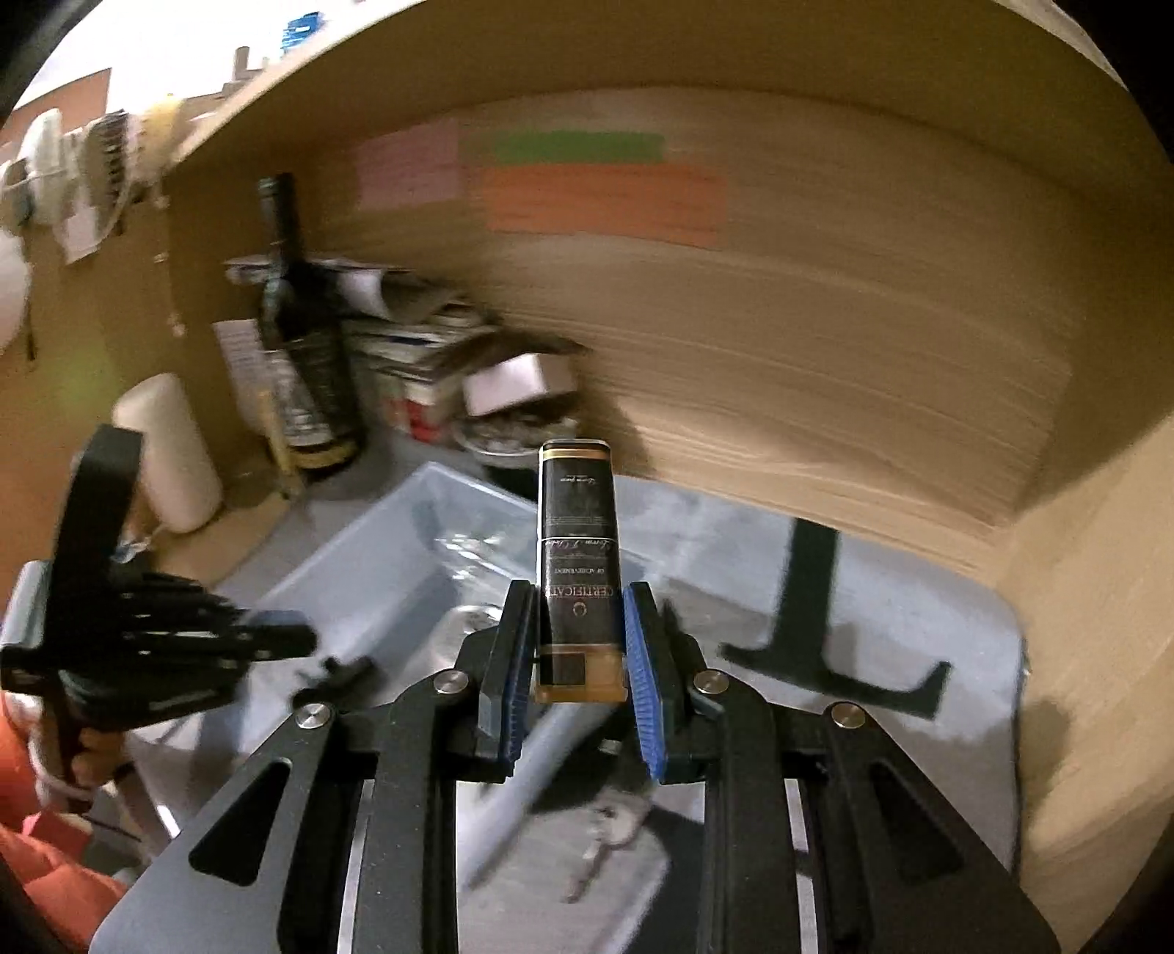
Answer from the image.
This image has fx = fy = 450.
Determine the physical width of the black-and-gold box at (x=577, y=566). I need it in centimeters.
2.2 centimeters.
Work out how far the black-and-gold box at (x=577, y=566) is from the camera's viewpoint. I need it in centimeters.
12.2 centimeters.
